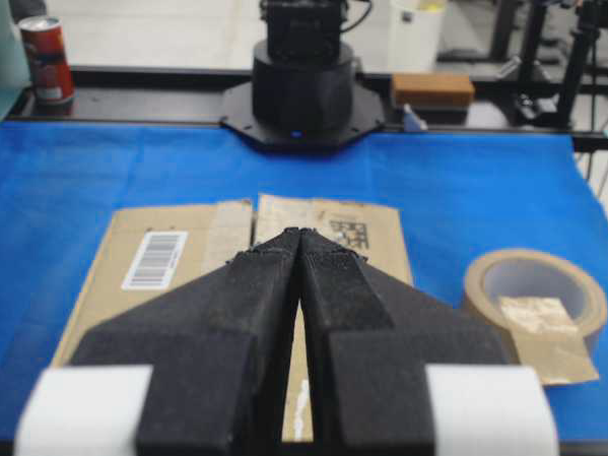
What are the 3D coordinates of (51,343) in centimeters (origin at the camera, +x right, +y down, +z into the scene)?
(-14.5, 6.6, 36.8)

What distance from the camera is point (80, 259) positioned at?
440 millimetres

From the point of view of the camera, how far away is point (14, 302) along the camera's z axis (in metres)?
0.399

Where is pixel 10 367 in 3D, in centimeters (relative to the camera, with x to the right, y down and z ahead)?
(-16.1, 7.6, 35.2)

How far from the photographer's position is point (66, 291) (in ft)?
1.342

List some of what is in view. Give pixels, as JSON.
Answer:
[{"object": "red can", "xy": [44, 55]}, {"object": "roll", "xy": [534, 300]}, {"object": "white cup", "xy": [415, 29]}]

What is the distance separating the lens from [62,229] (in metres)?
0.471

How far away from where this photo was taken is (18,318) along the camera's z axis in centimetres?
38.6

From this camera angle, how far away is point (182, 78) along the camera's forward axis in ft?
2.422

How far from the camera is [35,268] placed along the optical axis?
0.429 metres

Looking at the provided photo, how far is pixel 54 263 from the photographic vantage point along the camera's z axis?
0.434 metres
